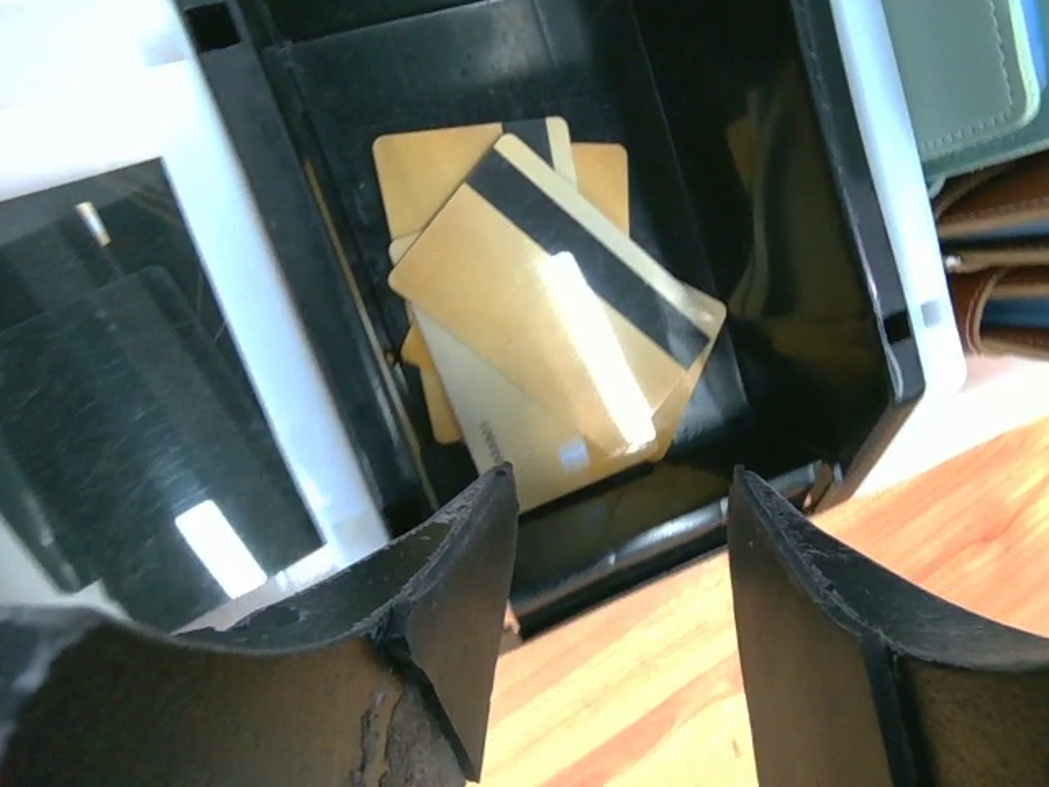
| max dimension of the gold credit card seen at x=526, y=274 (centimetres) | 8.5 |
| the gold credit card seen at x=526, y=274 width (centimetres) | 5.4 |
| lens-to-gold credit card seen at x=526, y=274 distance (centimetres) | 20.4 |
